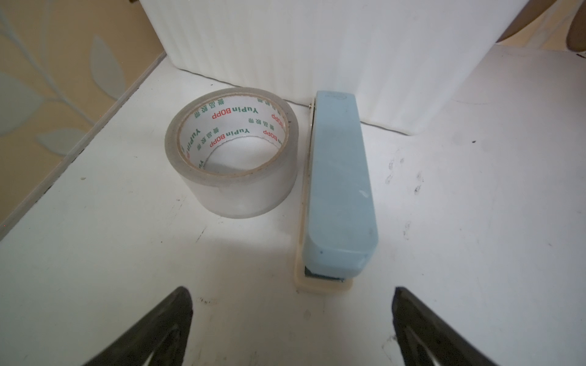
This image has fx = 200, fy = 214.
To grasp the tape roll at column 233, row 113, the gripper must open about 9.1 cm.
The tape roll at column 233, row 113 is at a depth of 18.1 cm.
